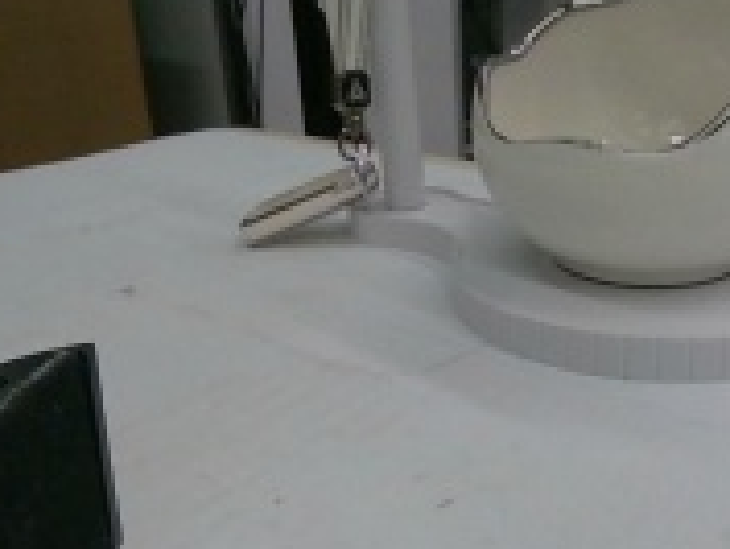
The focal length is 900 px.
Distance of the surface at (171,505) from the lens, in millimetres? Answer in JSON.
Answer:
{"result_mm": 239}
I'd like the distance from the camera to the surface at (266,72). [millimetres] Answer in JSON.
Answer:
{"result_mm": 1728}
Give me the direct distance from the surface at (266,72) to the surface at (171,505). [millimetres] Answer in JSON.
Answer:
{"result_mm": 1557}
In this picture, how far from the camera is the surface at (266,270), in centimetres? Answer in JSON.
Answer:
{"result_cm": 41.5}
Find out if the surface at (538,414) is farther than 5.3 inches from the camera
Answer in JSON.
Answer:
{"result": true}
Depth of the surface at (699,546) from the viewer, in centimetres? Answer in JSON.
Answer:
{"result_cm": 19.8}
